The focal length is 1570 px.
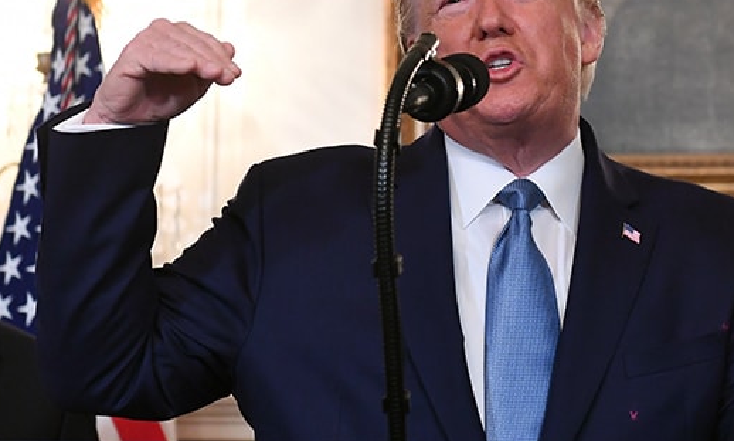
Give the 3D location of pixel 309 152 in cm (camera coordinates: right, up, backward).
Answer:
(-8, 9, -214)

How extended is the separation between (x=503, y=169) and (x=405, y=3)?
1.09 feet

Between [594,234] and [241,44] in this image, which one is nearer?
[594,234]

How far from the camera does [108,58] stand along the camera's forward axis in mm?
4757

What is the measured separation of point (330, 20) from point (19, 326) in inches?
51.4

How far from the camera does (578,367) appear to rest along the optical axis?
1.81m

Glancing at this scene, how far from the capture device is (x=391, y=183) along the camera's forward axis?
4.41ft

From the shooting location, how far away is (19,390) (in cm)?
332

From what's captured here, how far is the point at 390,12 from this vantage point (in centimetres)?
472

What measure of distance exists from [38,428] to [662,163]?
2012 millimetres

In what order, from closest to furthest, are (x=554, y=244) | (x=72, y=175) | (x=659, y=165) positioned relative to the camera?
(x=72, y=175) → (x=554, y=244) → (x=659, y=165)

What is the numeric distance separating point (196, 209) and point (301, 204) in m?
2.77

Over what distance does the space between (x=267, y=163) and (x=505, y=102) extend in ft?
1.06

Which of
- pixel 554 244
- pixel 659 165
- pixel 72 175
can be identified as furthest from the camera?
pixel 659 165

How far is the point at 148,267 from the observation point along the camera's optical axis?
1793 millimetres

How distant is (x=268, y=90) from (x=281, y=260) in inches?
112

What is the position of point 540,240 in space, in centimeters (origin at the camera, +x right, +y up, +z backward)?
(22, -3, -202)

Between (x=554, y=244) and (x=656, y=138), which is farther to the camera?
(x=656, y=138)

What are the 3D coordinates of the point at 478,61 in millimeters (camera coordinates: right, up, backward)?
(111, 158, -1571)

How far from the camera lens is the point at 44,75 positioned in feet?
15.5

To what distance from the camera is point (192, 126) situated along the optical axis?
4734 millimetres

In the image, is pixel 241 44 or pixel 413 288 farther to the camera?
pixel 241 44

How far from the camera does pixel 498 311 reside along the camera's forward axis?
6.25 feet
